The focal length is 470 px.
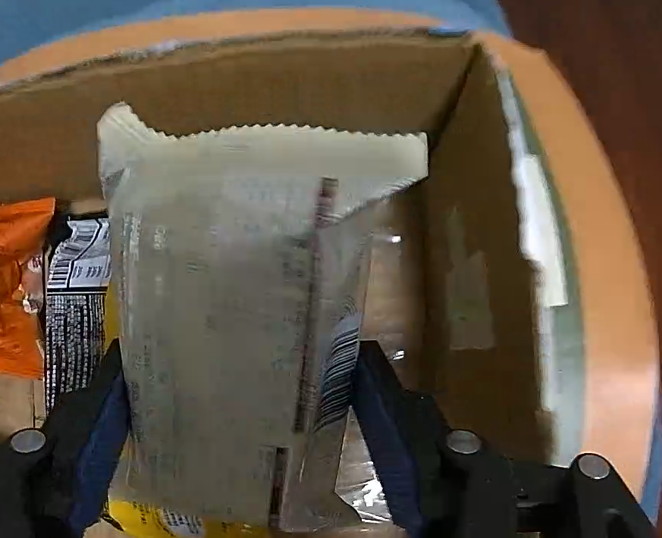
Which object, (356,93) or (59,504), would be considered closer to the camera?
(59,504)

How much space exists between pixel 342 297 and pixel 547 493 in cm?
5.7

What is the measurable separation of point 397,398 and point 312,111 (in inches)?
3.65

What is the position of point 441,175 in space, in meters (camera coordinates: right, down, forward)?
(0.042, -0.034, 0.169)

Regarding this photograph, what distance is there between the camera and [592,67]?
1.084 metres

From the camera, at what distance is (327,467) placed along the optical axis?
111 mm

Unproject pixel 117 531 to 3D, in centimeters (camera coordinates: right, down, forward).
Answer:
(-9.8, 13.4, 19.0)

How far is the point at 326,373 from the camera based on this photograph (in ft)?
0.325

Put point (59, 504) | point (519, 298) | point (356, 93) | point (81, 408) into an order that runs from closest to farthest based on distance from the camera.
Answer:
point (59, 504) < point (81, 408) < point (519, 298) < point (356, 93)

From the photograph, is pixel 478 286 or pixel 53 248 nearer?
pixel 478 286

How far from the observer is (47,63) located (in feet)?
0.740

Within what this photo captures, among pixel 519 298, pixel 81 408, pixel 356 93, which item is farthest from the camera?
pixel 356 93

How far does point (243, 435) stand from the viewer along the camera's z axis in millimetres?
100

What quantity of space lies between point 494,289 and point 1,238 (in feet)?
0.651

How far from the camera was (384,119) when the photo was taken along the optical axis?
15.2 centimetres

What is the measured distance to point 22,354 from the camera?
0.184 metres

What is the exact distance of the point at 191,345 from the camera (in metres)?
0.092

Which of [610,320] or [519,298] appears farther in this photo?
[610,320]

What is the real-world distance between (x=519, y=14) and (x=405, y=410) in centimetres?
133.5

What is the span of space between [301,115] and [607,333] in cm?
15.7

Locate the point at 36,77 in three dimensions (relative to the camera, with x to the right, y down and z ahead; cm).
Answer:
(-8.8, -5.8, 11.3)

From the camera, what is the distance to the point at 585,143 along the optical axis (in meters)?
0.213

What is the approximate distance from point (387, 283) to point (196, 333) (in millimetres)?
121
